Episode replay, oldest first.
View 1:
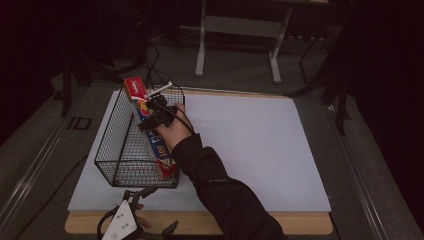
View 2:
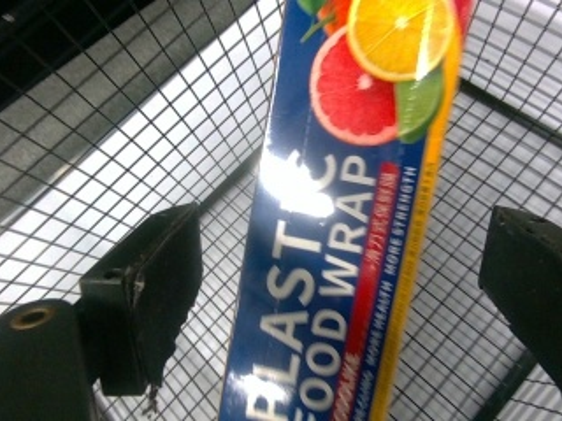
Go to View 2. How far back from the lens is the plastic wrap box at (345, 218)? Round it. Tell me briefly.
Close to 4 inches.
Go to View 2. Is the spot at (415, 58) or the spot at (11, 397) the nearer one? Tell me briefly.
Should be the spot at (11, 397).
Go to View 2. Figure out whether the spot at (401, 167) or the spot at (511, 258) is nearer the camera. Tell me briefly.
The spot at (511, 258), it seems.
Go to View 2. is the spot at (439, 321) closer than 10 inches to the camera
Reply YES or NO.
YES
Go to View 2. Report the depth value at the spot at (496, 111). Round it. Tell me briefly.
Roughly 10 inches from the viewpoint.
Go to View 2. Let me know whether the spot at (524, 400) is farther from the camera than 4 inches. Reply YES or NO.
YES
